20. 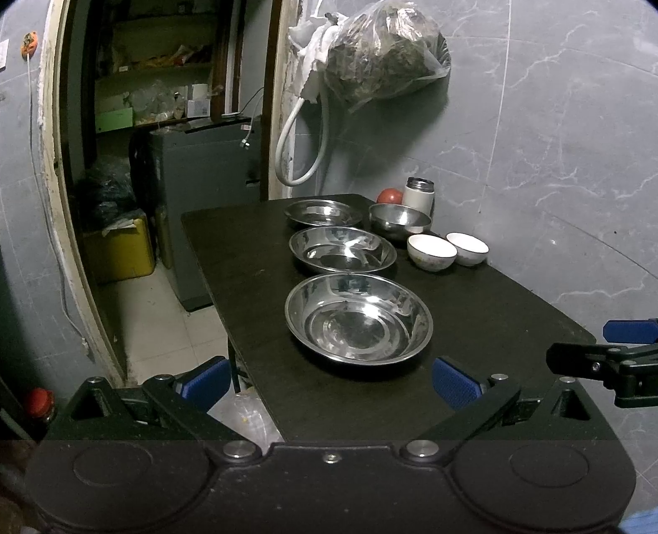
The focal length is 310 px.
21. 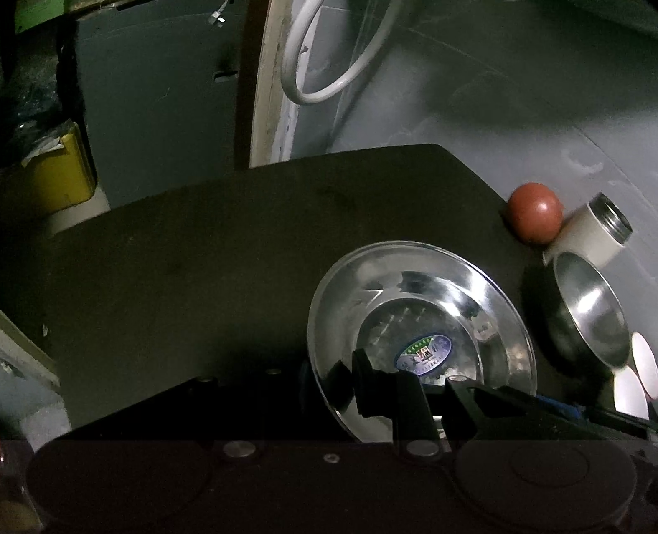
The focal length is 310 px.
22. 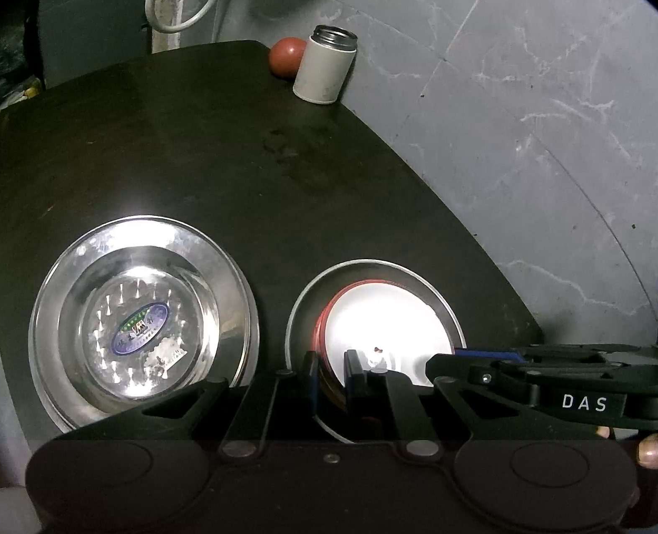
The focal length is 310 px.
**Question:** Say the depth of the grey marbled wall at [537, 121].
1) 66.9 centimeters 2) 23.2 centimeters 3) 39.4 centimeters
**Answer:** 2)

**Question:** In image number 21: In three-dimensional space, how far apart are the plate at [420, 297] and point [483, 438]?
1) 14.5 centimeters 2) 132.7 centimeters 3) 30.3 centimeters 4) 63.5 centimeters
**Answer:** 1)

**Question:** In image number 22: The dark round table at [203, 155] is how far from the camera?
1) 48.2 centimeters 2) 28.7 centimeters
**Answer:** 2)

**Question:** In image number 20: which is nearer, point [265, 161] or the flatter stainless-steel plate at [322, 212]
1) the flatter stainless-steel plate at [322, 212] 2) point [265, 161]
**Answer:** 1)

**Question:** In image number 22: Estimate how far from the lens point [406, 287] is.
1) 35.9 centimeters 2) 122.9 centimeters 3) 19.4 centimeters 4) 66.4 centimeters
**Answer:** 3)

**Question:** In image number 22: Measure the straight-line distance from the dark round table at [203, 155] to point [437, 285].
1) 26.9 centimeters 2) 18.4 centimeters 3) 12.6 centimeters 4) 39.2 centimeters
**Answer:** 1)

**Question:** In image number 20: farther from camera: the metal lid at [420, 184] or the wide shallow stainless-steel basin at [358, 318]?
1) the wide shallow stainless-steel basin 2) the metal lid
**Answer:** 2)

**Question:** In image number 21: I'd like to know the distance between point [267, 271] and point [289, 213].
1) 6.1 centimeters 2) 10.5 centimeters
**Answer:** 1)

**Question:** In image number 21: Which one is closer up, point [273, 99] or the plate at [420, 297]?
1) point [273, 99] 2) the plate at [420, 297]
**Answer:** 2)

